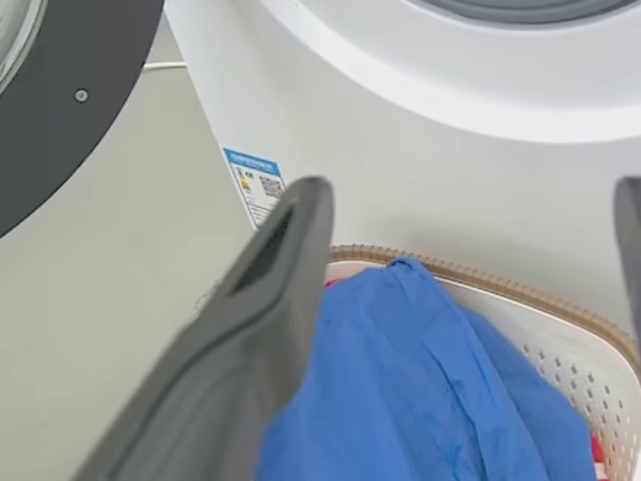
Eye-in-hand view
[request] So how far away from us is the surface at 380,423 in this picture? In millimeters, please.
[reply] 480
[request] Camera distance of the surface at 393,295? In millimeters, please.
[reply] 520
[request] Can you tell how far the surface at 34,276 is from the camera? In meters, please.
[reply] 0.910
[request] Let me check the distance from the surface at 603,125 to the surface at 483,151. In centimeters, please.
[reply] 9.7
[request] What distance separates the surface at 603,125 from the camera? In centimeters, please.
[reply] 44.2
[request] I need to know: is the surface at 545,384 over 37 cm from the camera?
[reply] yep
